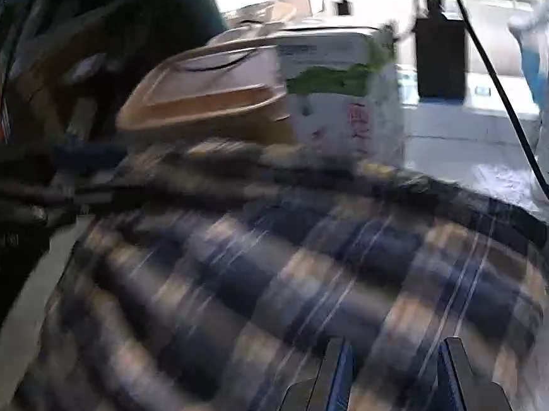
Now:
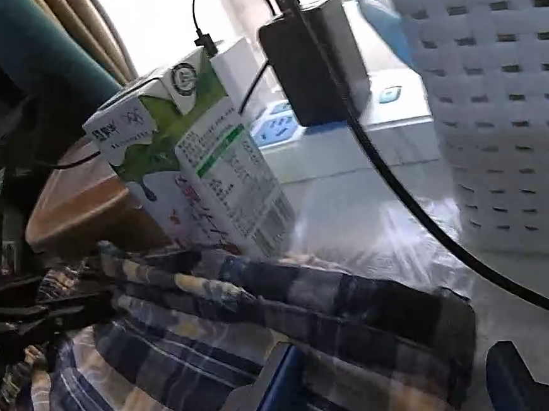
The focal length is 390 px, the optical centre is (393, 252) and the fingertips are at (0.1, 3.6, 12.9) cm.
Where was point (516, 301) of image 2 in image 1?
out of view
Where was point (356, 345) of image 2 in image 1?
[503, 235]
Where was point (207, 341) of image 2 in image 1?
[379, 219]
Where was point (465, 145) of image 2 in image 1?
out of view
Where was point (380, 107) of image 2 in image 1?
[476, 98]
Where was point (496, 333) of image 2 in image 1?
out of view
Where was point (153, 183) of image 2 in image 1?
[318, 101]
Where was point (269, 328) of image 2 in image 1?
[434, 215]
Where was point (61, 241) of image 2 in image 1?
[168, 131]
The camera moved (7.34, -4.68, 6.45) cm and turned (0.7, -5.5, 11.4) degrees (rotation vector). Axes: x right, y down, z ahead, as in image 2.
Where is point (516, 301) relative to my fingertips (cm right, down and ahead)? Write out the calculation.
Match in image 1: out of view, so can't triangulate
Depth by eye ≈ 12.6 cm
Right of the camera ≈ 4.1 cm
Down from the camera ≈ 1.7 cm
Offset = (right, down, depth) - fingertips = (4.1, 1.7, 12.6) - (0.1, 3.6, 12.9) = (4.0, -1.9, -0.3) cm
Between the fingers? no
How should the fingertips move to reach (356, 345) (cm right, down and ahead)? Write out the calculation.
Match in image 1: (503, 235)
Lens distortion: small
Without the rotation = (503, 235) rotated by (-0.7, 5.5, -11.4) degrees = (539, 213)
Parallax in x = 539 - 356 = 183 px
Pixels from centre = 539 - 393 = 146 px
Depth = (focal length × move right - pixels from centre × move ahead) / parallax = (390 × 7.34 - 146 × 6.45) / 183 = (2862.6 - 941.7) / 183 = 1920.9 / 183 = 10.5 cm
Right of the camera = (x - centre x) × depth / focal length = (356 - 393) × 10.5 / 390 = -1.0 cm
Down from the camera = (y - centre y) × depth / focal length = (345 - 252) × 10.5 / 390 = 2.5 cm
Offset = (right, down, depth) - fingertips = (-1.0, 2.5, 10.5) - (0.1, 3.6, 12.9) = (-1.1, -1.1, -2.4) cm
Between the fingers? maybe
